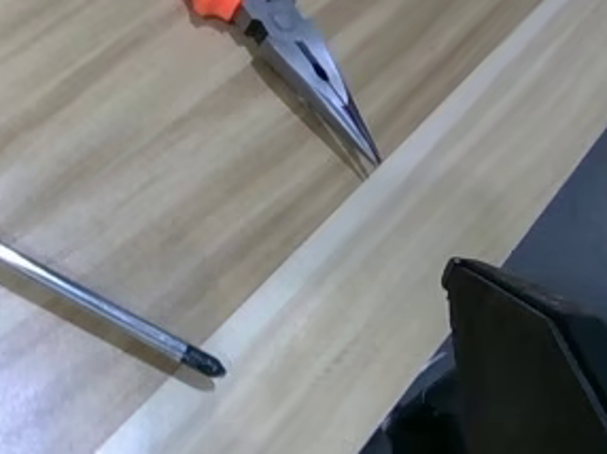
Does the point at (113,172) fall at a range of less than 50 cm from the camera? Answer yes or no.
Yes.
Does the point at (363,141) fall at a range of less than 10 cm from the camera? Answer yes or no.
No.
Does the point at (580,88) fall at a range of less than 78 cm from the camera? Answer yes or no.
Yes.
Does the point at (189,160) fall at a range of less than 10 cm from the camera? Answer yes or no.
No.
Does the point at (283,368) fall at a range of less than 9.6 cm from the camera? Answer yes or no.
No.
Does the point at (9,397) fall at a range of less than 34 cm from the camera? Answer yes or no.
Yes.
